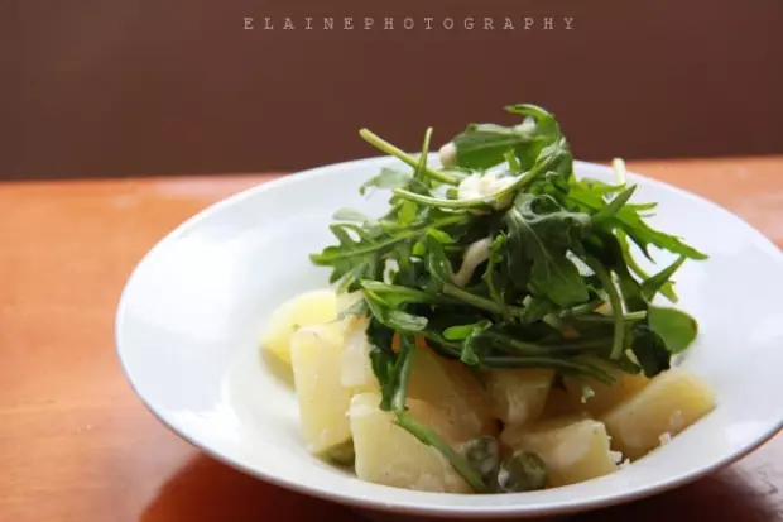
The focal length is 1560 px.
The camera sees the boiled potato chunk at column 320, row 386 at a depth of four hundred eighty-six millimetres.
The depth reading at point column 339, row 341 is four hundred ninety-three millimetres.
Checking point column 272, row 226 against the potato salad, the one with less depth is the potato salad.
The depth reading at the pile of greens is four hundred seventy-one millimetres.
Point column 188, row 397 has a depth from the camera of four hundred seventy-six millimetres.
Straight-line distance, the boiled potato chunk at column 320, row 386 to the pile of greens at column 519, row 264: seventy-three millimetres.
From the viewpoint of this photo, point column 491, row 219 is four hundred eighty-eight millimetres away.
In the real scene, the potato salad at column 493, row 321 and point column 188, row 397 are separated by ninety-six millimetres, point to point.
